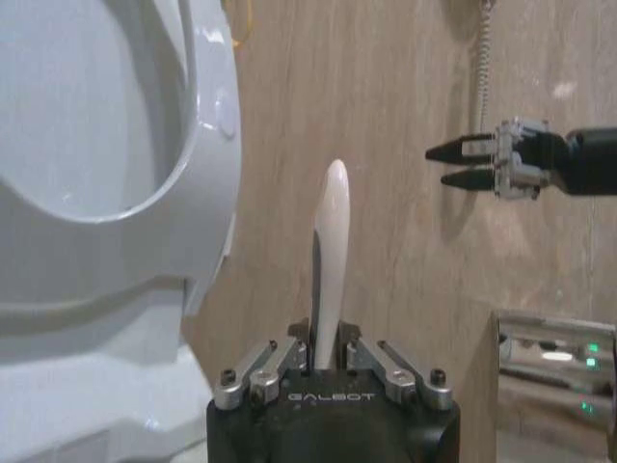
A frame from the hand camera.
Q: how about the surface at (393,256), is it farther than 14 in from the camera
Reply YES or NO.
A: YES.
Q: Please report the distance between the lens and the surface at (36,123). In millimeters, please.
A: The camera is 310 mm from the surface at (36,123).
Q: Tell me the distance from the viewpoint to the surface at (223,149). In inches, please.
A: 15.5 in from the camera.
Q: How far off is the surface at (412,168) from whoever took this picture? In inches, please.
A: I'd say 25.4 in.
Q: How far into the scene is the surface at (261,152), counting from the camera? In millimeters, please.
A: It's roughly 787 mm from the lens.
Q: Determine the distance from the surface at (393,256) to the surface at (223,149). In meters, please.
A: Roughly 0.387 m in a straight line.
